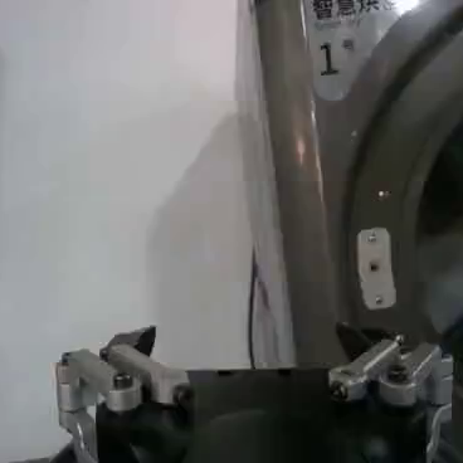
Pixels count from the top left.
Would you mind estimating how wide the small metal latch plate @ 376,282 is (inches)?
1.4in.
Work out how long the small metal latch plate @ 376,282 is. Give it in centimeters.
8.3cm.
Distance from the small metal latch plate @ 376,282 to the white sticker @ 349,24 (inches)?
10.5in.
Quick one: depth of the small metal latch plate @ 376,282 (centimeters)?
43.6cm.
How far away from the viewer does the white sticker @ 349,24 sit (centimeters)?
42.2cm.
